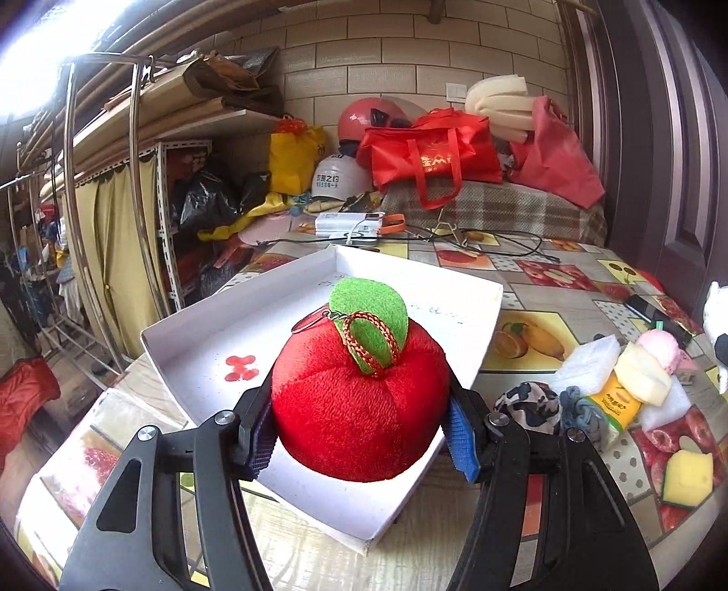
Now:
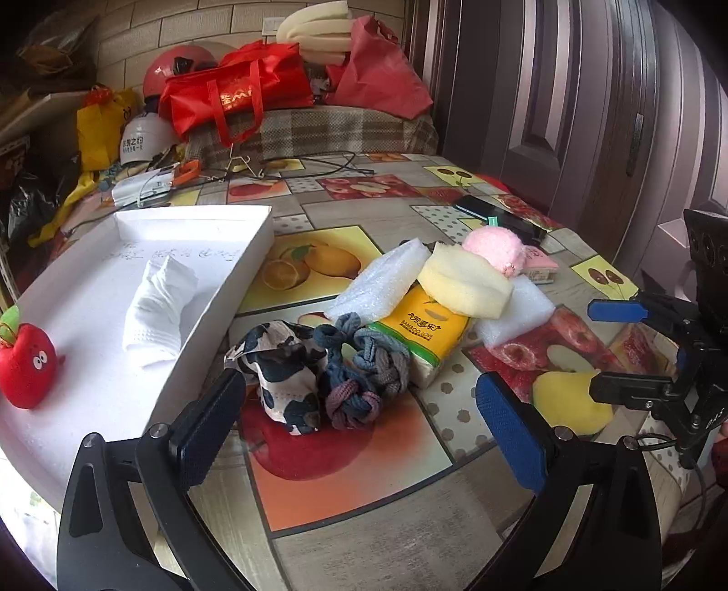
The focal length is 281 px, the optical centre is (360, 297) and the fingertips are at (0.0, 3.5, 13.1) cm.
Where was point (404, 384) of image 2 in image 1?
[601, 444]
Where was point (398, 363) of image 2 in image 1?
[602, 428]
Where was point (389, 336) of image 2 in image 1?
[598, 408]
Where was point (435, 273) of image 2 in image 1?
[628, 365]
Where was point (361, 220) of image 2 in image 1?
[558, 308]
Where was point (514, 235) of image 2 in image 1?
[674, 339]
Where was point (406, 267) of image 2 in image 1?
[609, 358]
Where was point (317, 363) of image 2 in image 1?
[549, 419]
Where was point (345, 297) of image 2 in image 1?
[567, 374]
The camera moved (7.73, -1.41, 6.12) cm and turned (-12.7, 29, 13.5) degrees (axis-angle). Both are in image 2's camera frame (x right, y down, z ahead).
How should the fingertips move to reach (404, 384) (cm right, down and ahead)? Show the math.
Match in image 1: (601, 444)
Lens distortion: too large to triangulate
Depth ≈ 14.2 cm
Right of the camera ≈ 2.3 cm
Down from the camera ≈ 4.6 cm
Offset = (right, down, depth) - fingertips = (2.3, 4.6, 14.2) - (0.0, 3.5, 13.1) = (2.3, 1.1, 1.1) cm
Between the fingers? maybe
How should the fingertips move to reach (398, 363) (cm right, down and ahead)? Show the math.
Match in image 1: (602, 428)
Lens distortion: too large to triangulate
Depth ≈ 14.7 cm
Right of the camera = (x - centre x) · depth / focal length = (398 - 360) · 14.7 / 281 = 2.0 cm
Down from the camera = (y - centre y) · depth / focal length = (363 - 297) · 14.7 / 281 = 3.5 cm
Offset = (right, down, depth) - fingertips = (2.0, 3.5, 14.7) - (0.0, 3.5, 13.1) = (2.0, 0.0, 1.6) cm
Between the fingers? no
